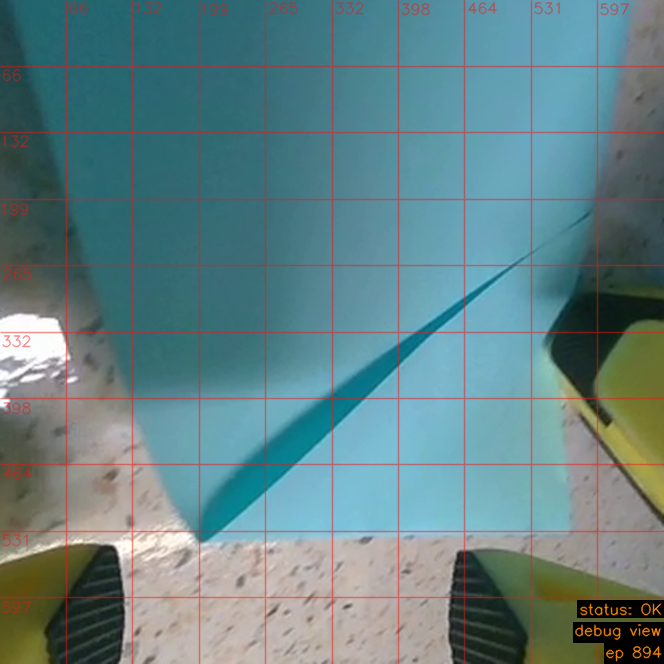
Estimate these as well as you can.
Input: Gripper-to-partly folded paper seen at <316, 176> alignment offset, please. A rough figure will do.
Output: 0 cm right; 4 cm up
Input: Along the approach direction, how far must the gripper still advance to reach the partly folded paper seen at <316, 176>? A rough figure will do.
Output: 3 cm
